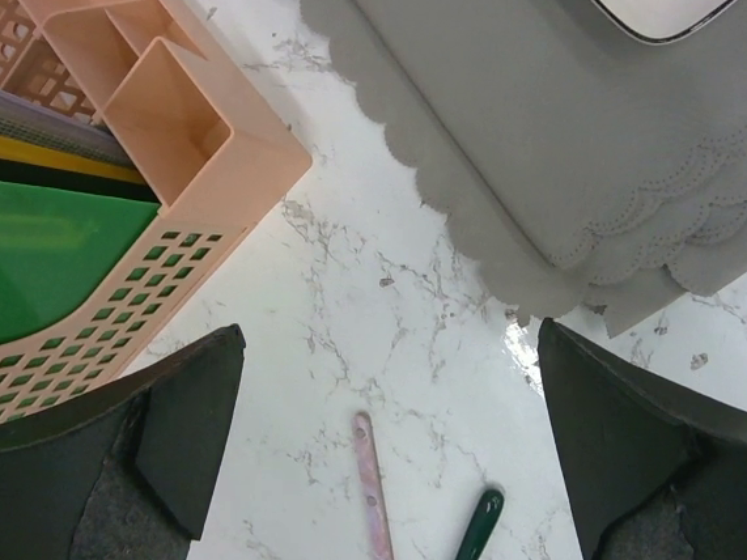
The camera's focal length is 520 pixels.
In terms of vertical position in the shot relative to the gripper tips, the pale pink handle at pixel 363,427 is further down.
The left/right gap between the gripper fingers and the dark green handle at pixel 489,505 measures 6.0 centimeters right.
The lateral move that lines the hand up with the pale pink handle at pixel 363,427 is 1.9 centimeters left.
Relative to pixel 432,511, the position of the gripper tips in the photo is higher.
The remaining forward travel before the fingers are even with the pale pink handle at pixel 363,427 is 6.0 centimeters.
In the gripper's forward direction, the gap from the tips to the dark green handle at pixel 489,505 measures 0.9 centimeters.
